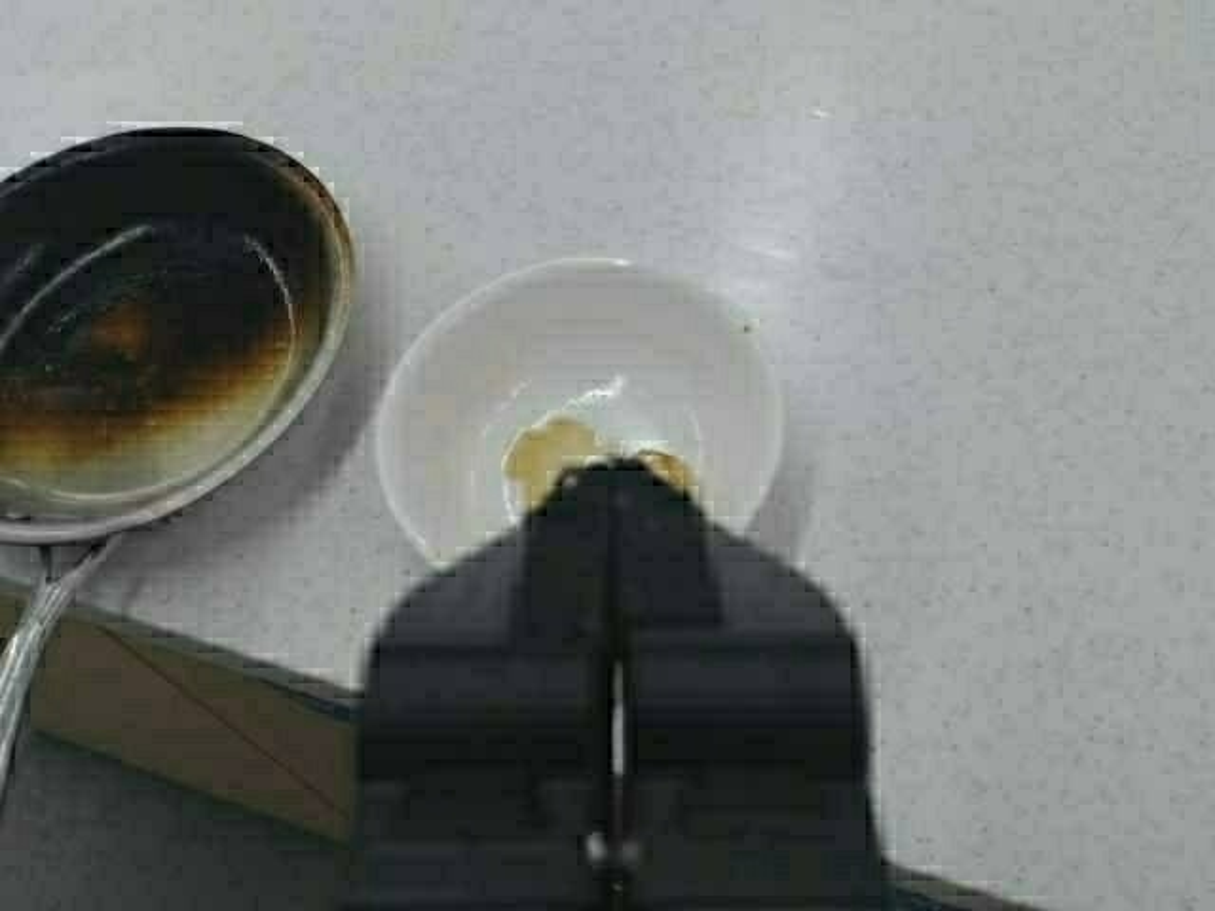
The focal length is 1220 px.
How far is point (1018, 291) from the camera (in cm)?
47.5
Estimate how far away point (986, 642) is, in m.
0.41
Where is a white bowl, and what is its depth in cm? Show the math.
Location: (617, 346)
Edges: (379, 426), (777, 382)
Size in pixels = sqrt((777 - 379)**2 + (426 - 382)**2) = 400 px
Real size ~ 14.1 cm
Distance from the camera = focal length * real size / size in pixels = 1220 * 14.1 / 400 = 43.0 cm
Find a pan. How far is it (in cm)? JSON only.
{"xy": [179, 260], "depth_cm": 51.6}
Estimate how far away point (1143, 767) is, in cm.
38.7
